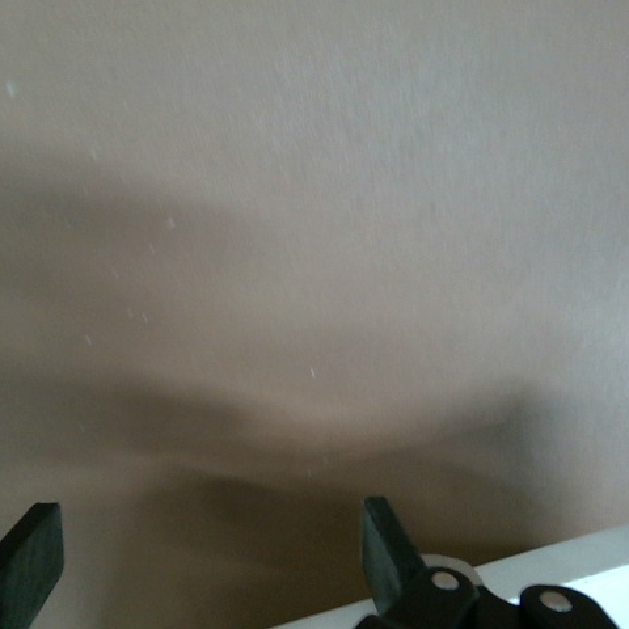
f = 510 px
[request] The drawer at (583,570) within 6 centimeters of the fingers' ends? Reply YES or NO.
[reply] NO
